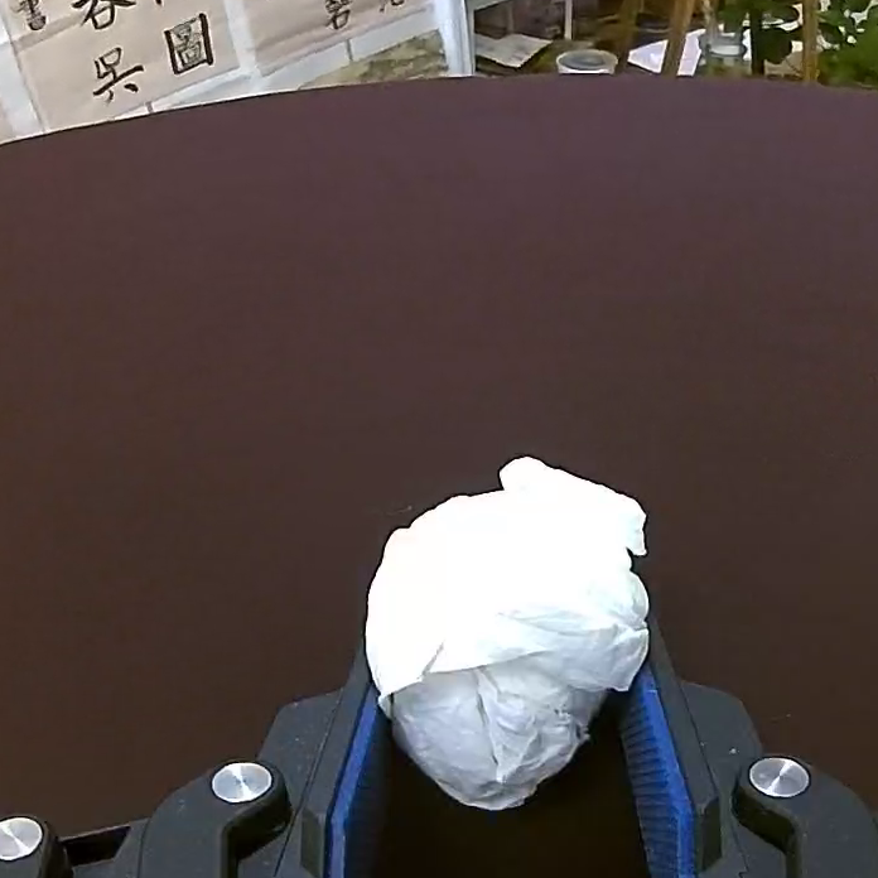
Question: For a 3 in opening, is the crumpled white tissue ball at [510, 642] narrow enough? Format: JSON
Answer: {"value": true}

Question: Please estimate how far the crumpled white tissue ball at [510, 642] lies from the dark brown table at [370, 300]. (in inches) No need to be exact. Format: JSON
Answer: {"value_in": 4}

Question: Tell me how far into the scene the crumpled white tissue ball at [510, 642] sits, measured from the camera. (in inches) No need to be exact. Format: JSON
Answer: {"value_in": 4}

